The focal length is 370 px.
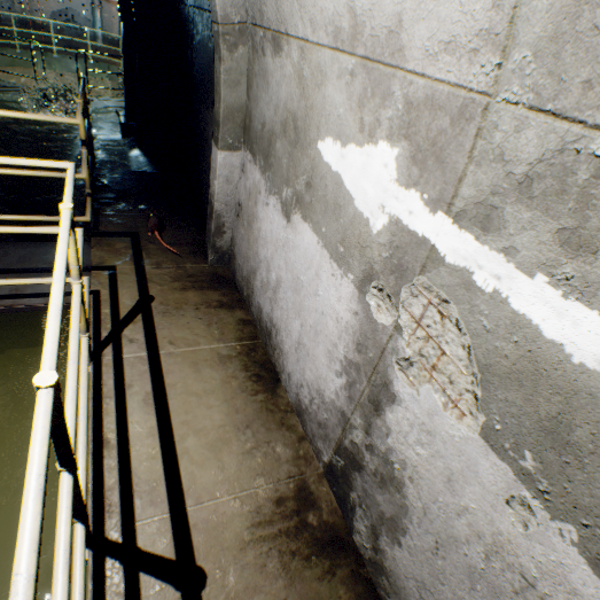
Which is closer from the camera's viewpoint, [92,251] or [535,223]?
[535,223]

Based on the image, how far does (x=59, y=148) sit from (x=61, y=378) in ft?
23.0

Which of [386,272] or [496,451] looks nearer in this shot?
[496,451]

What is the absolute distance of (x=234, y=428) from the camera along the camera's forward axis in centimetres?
255

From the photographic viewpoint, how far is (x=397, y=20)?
1.38 meters

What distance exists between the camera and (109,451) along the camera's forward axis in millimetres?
2201

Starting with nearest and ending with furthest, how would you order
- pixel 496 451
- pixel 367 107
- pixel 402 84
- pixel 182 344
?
pixel 496 451, pixel 402 84, pixel 367 107, pixel 182 344

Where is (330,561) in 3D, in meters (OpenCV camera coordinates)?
(0.17, 1.46, 2.05)

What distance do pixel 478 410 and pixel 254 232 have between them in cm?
245

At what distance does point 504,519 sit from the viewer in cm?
130

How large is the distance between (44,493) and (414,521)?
1516mm

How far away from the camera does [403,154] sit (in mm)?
1529

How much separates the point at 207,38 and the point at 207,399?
392 centimetres

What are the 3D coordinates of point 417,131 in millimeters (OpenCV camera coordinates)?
(444, -647, 1439)

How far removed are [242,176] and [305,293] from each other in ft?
5.27

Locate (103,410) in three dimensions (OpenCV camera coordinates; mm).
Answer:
(-1329, 744, 2403)

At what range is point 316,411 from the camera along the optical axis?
249cm

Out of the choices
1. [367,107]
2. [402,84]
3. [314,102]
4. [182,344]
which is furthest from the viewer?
[182,344]

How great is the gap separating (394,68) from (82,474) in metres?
2.36

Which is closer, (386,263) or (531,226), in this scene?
(531,226)

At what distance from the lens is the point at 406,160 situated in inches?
59.7

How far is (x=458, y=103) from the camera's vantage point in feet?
4.07

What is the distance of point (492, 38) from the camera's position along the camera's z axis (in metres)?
1.07
